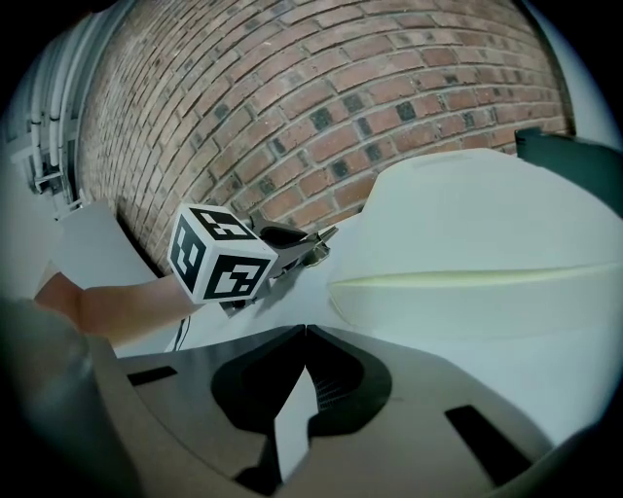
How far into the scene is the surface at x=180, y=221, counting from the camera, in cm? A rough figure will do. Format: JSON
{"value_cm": 10}
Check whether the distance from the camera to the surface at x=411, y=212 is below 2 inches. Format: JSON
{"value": false}
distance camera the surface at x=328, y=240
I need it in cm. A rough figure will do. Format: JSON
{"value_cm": 30}
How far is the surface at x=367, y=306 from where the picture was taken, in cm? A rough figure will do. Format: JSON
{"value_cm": 9}
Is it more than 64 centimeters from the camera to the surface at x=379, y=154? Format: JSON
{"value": false}
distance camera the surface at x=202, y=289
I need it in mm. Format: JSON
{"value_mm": 100}
